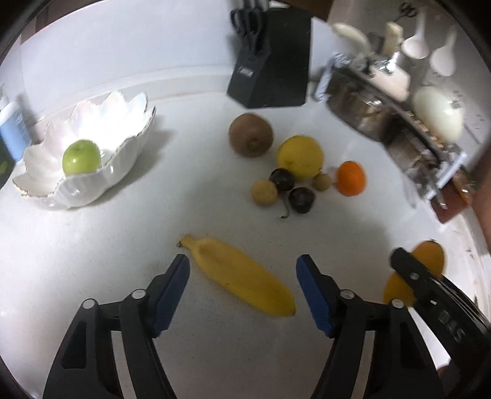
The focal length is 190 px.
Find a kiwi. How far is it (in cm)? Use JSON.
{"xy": [249, 135], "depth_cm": 20.6}
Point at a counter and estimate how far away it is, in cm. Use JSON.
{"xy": [214, 353], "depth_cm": 11.0}
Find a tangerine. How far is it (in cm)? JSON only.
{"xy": [351, 178], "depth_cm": 20.9}
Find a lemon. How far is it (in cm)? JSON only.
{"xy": [300, 156], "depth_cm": 19.2}
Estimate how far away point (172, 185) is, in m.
0.193
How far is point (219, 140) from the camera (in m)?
0.251
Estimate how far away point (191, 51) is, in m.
0.265
